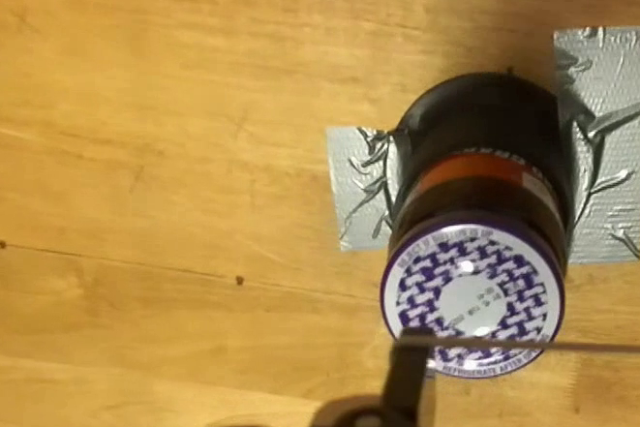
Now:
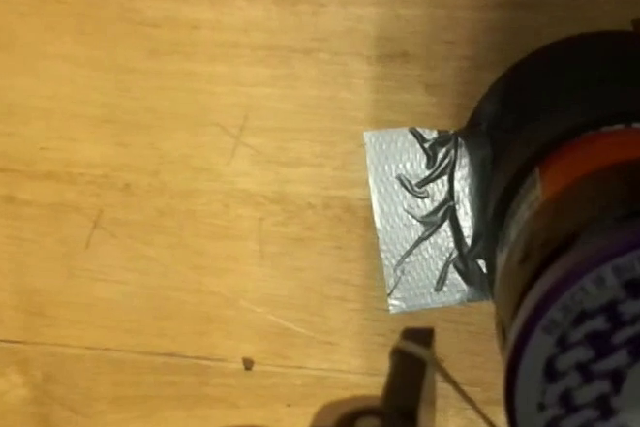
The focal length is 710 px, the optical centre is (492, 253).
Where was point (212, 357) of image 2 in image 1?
[214, 274]
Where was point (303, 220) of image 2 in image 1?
[282, 183]
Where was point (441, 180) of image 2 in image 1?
[378, 163]
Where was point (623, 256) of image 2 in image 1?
[437, 231]
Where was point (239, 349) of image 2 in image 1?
[234, 269]
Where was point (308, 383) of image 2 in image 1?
[282, 296]
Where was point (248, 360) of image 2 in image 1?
[240, 278]
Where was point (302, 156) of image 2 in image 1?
[283, 140]
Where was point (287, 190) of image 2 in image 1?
[272, 162]
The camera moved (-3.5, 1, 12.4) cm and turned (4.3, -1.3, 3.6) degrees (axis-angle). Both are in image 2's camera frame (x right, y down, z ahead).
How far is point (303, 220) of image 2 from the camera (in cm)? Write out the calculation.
In image 1: (282, 183)
Lens distortion: small
With the camera's turn undone = (282, 183) rotated by (-4.3, 1.3, -3.6) degrees = (298, 249)
Disparity in y = 249 - 220 = 29 px
Pixels from centre = 249 - 253 = -4 px
Depth = (focal length · move down - pixels from centre · move ahead) / disparity = (710 · 1 - (-4) · 12.4) / 29 = (710 - (-49.6)) / 29 = 759.6 / 29 = 26.2 cm
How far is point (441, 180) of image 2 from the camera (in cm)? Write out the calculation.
In image 1: (378, 163)
Lens distortion: small
With the camera's turn undone = (378, 163) rotated by (-4.3, 1.3, -3.6) degrees = (391, 224)
Disparity in x = 391 - 441 = -50 px
Pixels from centre = 391 - 492 = -101 px
Depth = (focal length · move right - pixels from centre · move ahead) / disparity = (710 · (-3.5) - (-101) · 12.4) / (-50) = (-2485 - (-1252.4)) / (-50) = -1232.6 / (-50) = 24.7 cm
